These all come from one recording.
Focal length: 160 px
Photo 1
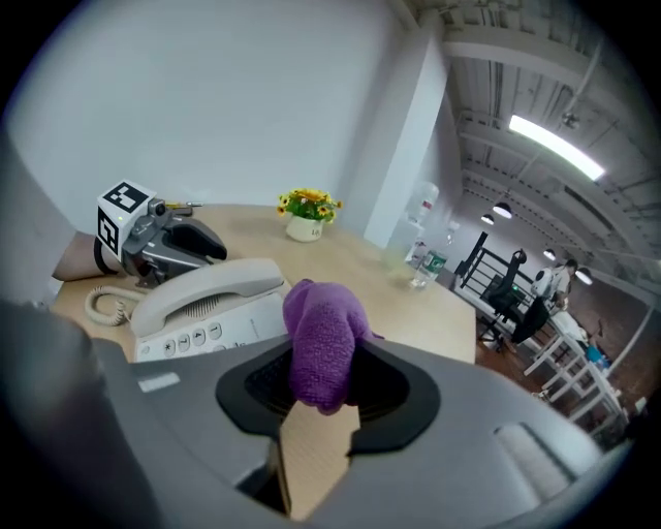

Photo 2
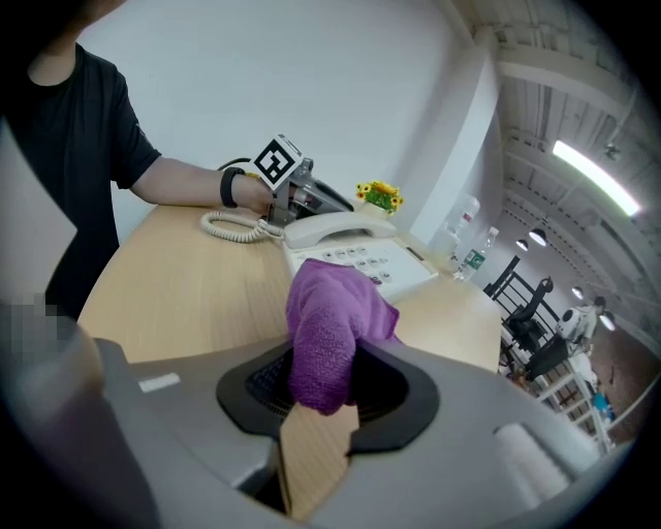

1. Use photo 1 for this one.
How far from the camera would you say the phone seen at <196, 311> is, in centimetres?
approx. 14.2cm
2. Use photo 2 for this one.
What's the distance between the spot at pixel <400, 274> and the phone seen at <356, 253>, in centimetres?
approx. 6.9cm
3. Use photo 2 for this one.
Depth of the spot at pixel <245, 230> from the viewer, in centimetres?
approx. 25.0cm
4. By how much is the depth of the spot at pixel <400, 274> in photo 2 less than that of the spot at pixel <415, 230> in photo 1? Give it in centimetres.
128.2cm
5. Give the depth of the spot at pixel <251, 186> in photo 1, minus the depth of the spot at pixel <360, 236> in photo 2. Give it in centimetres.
42.5cm
